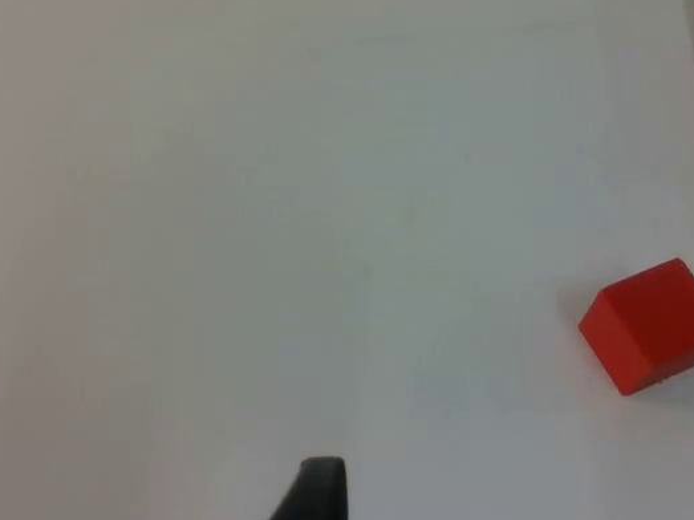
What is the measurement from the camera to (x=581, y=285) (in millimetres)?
474

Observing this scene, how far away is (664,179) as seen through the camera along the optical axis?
51.3 centimetres

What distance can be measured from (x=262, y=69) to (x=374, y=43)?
3.18 inches

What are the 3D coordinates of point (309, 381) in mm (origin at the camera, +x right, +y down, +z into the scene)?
(-20, 66, 443)

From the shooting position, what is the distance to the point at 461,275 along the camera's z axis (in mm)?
477

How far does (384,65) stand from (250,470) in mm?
289

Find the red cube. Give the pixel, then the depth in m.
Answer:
[656,324], 0.410 m

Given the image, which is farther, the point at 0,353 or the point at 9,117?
the point at 9,117

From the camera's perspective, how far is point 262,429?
0.430m

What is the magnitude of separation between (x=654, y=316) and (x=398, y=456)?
150 millimetres

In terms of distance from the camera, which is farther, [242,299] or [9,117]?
[9,117]

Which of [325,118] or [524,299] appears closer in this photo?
[524,299]

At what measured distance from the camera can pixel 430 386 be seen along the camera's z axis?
1.450 feet

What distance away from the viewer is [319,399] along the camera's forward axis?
0.438 meters

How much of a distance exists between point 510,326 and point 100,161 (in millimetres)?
272

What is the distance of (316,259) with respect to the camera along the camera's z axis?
18.99 inches

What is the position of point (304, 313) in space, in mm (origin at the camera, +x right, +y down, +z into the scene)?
(-24, 31, 464)

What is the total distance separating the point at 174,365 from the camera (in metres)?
0.448
